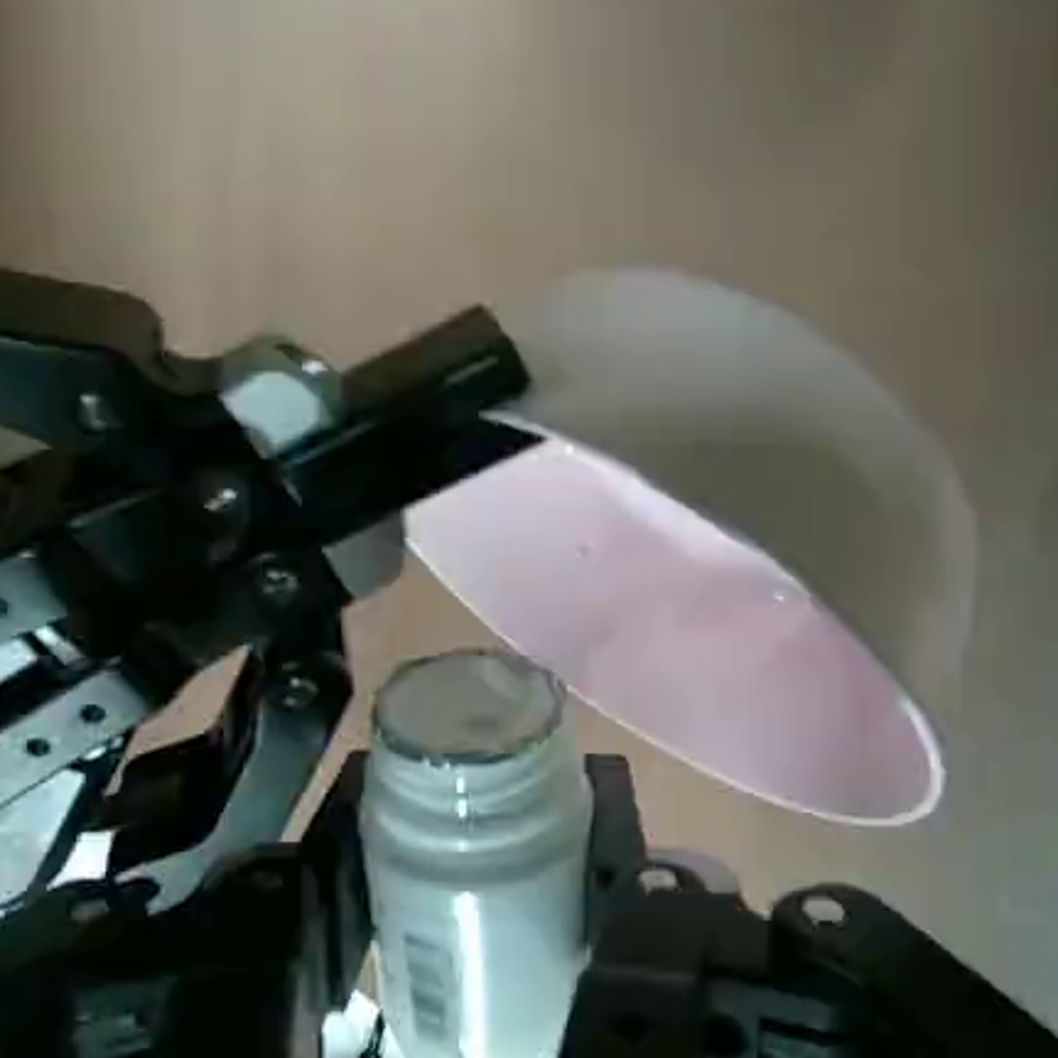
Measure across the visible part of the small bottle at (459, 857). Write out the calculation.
Real size ≈ 2.9 cm
Opposite edges: (364, 857), (587, 857)
Size in the image = 587 − 364 = 223 px
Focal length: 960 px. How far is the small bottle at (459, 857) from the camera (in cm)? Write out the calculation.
Distance from the camera = focal length × real size ÷ size in the image = 960 × 2.9 ÷ 223 = 12.5 cm
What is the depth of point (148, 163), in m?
0.428
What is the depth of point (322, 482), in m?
0.131
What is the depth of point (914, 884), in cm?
35.6
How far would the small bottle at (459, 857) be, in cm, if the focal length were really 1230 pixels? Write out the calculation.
Distance from the camera = focal length × real size ÷ size in the image = 1230 × 2.9 ÷ 223 = 16.0 cm
